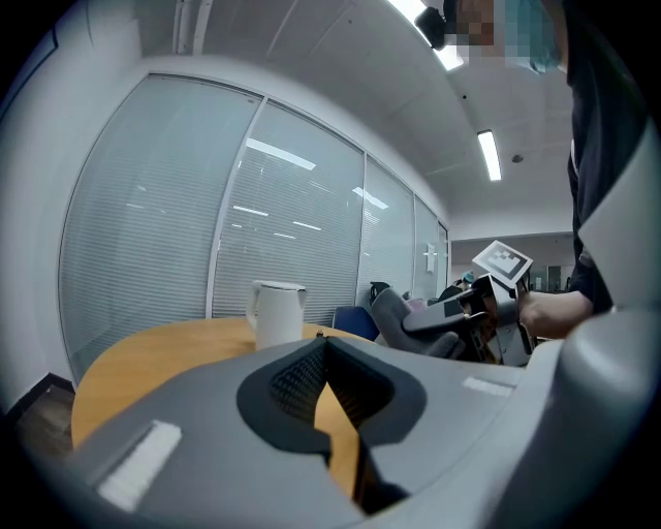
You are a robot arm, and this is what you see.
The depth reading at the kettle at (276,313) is 41 cm.
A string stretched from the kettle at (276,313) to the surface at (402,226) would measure 186 cm.
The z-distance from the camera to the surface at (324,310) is 116 cm.
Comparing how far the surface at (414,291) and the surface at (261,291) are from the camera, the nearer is the surface at (261,291).
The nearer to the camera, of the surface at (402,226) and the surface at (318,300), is the surface at (318,300).
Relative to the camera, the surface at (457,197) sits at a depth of 332 cm.
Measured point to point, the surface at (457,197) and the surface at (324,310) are 458 cm apart.
